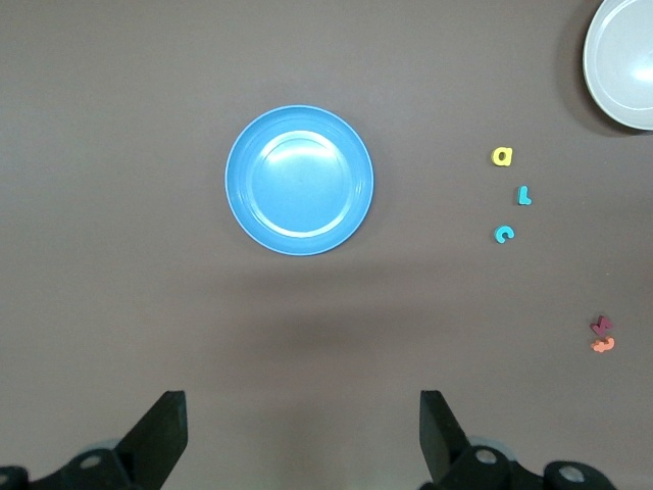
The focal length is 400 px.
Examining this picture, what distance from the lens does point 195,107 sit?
530mm

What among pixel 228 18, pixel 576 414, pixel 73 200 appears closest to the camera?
pixel 228 18

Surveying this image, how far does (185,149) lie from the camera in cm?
53.9

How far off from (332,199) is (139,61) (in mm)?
314

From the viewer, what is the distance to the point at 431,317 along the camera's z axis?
58.0 centimetres

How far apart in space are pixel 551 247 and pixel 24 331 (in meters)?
0.78

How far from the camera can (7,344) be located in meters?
0.59

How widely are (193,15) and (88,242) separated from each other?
0.34m

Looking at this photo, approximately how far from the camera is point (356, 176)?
53.5cm

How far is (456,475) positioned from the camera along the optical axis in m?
0.10

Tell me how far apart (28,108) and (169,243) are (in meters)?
0.26

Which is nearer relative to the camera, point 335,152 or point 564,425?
point 335,152

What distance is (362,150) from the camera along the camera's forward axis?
1.697 ft

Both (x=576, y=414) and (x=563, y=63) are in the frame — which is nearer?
(x=563, y=63)

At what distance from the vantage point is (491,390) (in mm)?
600

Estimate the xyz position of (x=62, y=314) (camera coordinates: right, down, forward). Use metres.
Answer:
(-0.394, 0.097, 0.578)

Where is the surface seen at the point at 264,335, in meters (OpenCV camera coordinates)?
(-0.096, 0.127, 0.584)
